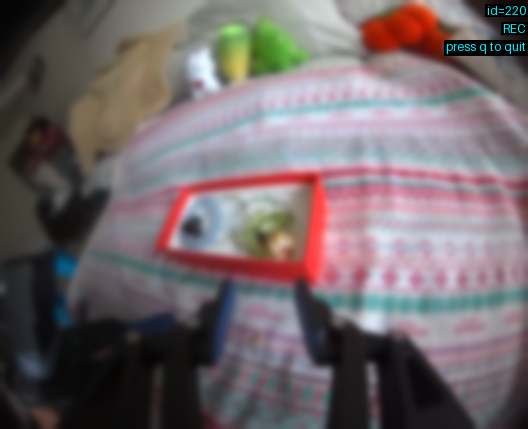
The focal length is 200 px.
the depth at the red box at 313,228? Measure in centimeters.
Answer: roughly 16.0 cm
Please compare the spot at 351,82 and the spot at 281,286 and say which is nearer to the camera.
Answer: the spot at 281,286
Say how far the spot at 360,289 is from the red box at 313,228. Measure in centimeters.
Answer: roughly 6.9 cm
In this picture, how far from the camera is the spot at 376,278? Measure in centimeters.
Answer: roughly 15.6 cm
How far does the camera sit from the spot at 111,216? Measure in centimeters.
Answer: roughly 39.8 cm
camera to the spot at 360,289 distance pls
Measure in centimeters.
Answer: roughly 15.9 cm
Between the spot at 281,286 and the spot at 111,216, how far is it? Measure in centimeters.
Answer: roughly 45.5 cm
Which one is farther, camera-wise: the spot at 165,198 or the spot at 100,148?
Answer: the spot at 100,148
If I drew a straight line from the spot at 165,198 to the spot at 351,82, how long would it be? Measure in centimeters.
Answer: roughly 40.8 cm
